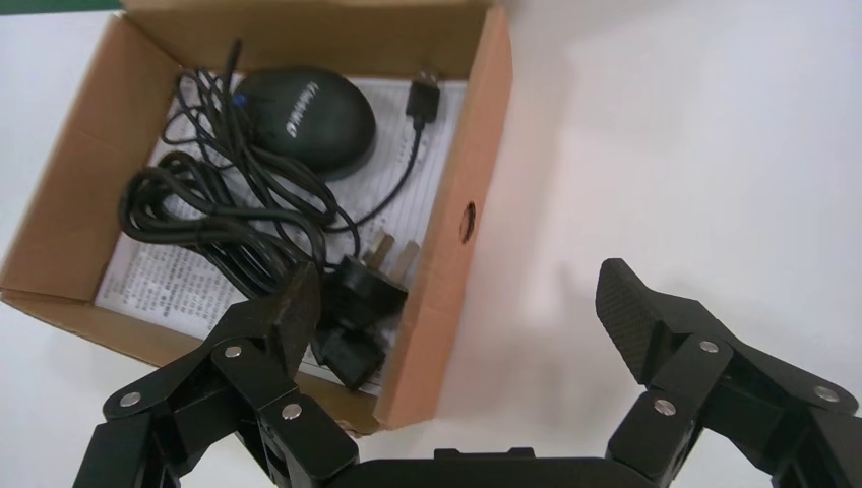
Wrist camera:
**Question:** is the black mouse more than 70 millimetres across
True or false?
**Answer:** False.

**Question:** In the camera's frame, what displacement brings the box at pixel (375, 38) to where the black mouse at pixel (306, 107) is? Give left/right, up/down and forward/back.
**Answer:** Left 35 millimetres, down 37 millimetres, back 2 millimetres.

